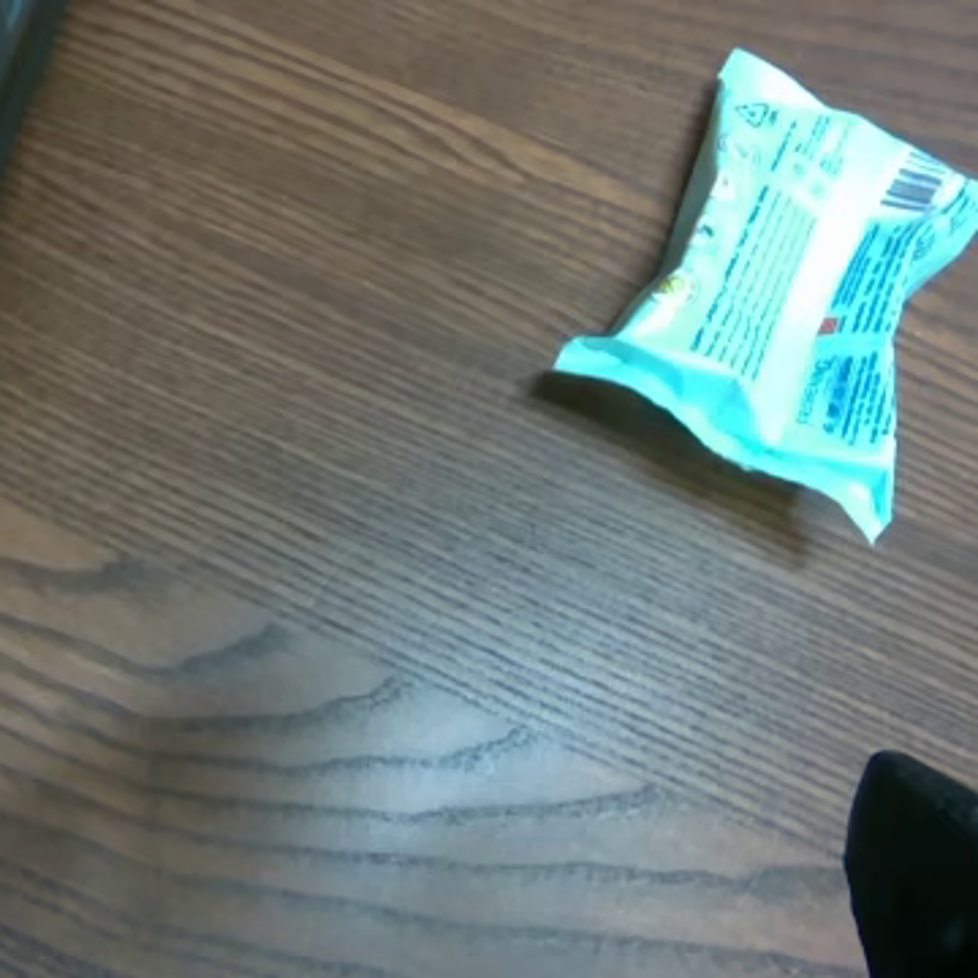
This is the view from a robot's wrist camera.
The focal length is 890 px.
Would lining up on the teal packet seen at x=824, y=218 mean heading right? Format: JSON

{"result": true}

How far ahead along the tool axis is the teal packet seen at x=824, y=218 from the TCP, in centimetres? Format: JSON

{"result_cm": 16.6}

